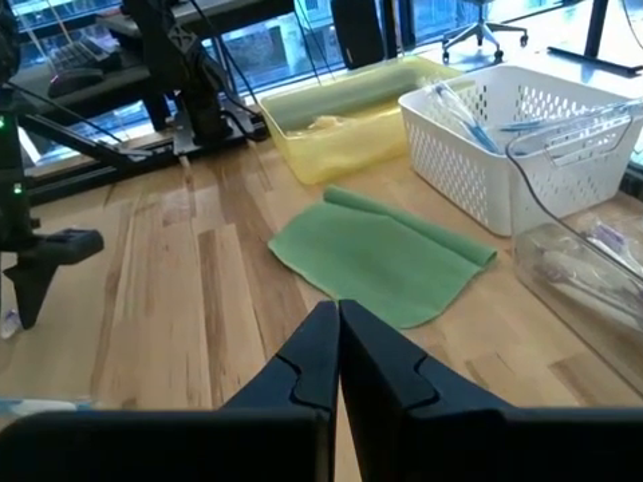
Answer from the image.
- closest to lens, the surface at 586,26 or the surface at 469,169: the surface at 469,169
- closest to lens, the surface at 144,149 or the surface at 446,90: the surface at 446,90
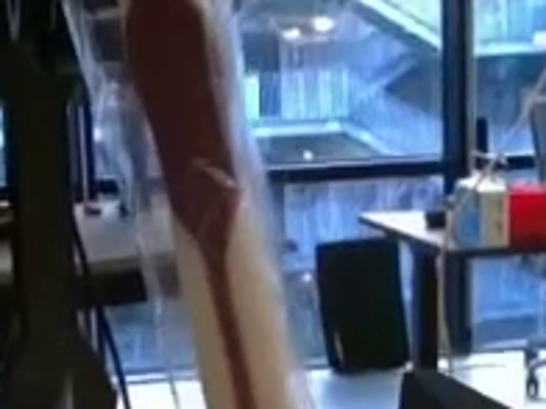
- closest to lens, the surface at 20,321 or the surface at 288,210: the surface at 20,321
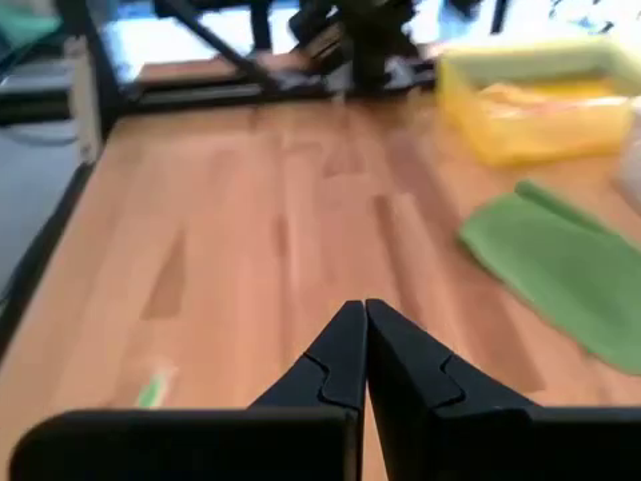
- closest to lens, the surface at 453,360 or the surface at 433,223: the surface at 453,360
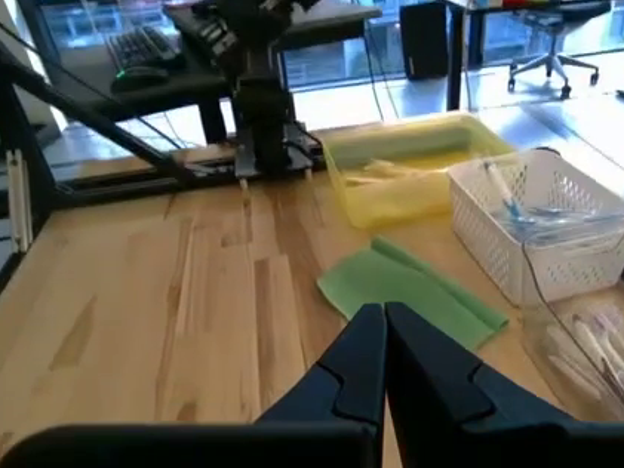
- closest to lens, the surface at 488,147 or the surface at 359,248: the surface at 359,248
